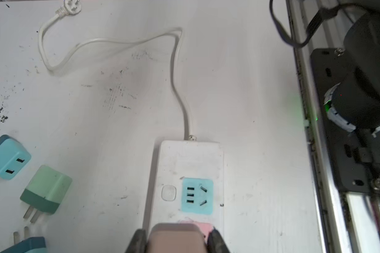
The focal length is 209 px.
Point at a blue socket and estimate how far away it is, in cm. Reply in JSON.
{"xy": [196, 196], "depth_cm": 22.9}
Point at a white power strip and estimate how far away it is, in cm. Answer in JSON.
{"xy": [186, 160], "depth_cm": 24.9}
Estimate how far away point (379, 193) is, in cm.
22.7
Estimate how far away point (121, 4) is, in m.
0.44
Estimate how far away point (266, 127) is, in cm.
28.7
